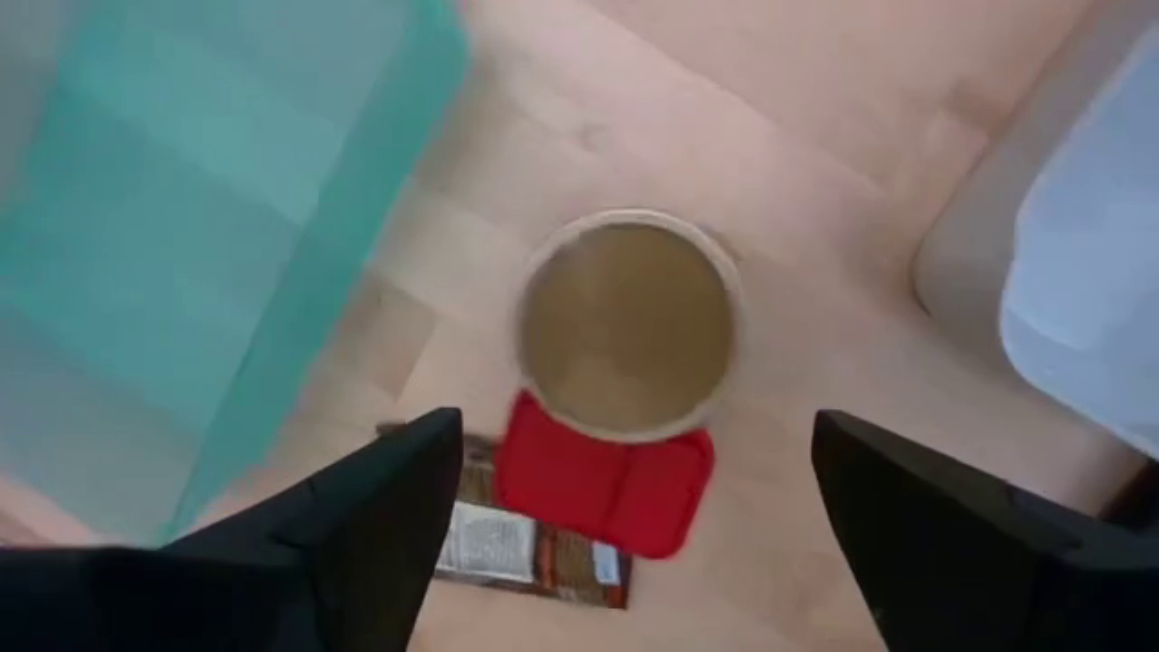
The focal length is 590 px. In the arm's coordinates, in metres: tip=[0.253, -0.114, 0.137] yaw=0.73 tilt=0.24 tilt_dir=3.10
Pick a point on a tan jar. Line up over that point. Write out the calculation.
Tan jar: at (627, 326)
Going straight down, the gripper lands at: (652, 377)
Offset right in the image ≈ -0.006 m
Offset up in the image ≈ 0.012 m
Image right, in the arm's axes = (cos(yaw), sin(yaw)) = (cos(0.73), sin(0.73)) = (0.745, 0.667)
Image up, in the arm's axes = (-sin(yaw), cos(yaw)) = (-0.667, 0.745)
Move = offset right × image right + offset up × image up = -0.006 × (0.745, 0.667) + 0.012 × (-0.667, 0.745) = (-0.012, 0.005) m
Target = tip + move = (0.253, -0.114) + (-0.012, 0.005) = (0.241, -0.109) m
Length of the move = √((-0.012)² + 0.005²) = 0.013 m
Lined up to begin with (within 0.02 m)? 0.013 < 0.02, so yes
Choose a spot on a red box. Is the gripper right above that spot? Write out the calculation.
Red box: at (607, 486)
Going straight down, the gripper lands at: (652, 377)
Offset right in the image ≈ -0.015 m
Offset up in the image ≈ -0.043 m
Image right, in the arm's axes = (cos(yaw), sin(yaw)) = (cos(0.73), sin(0.73)) = (0.745, 0.667)
Image up, in the arm's axes = (-sin(yaw), cos(yaw)) = (-0.667, 0.745)
Move = offset right × image right + offset up × image up = -0.015 × (0.745, 0.667) + (-0.043) × (-0.667, 0.745) = (0.018, -0.042) m
Target = tip + move = (0.253, -0.114) + (0.018, -0.042) = (0.271, -0.156) m
Length of the move = √(0.018² + (-0.042)²) = 0.046 m
Lined up (within 0.02 m)? 0.046 ≥ 0.02, so no
